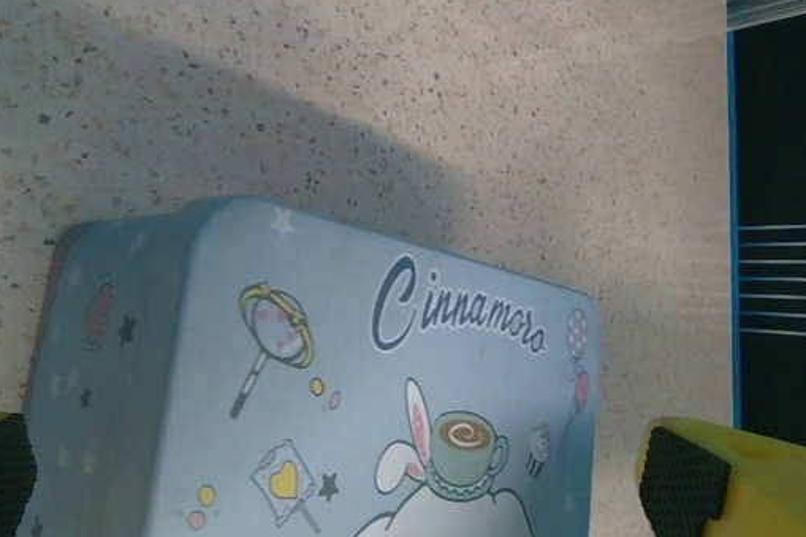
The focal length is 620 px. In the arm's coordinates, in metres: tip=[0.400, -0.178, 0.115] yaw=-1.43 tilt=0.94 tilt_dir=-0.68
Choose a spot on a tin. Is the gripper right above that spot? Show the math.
Tin: pixel (338, 380)
Going straight down, the gripper lands at: (222, 419)
Error right in the image ≈ 0.029 m
Error up in the image ≈ 0.004 m
Image right, in the arm's axes = (cos(yaw), sin(yaw)) = (cos(-1.43), sin(-1.43)) = (0.140, -0.990)
Image up, in the arm's axes = (-sin(yaw), cos(yaw)) = (0.990, 0.140)
Move = error right × image right + error up × image up = 0.029 × (0.140, -0.990) + 0.004 × (0.990, 0.140) = (0.008, -0.028) m
New position = tip + move = (0.400, -0.178) + (0.008, -0.028) = (0.408, -0.206) m
Distance to move = √(0.008² + (-0.028)²) = 0.029 m
Lined up (within 0.02 m)? 0.029 ≥ 0.02, so no
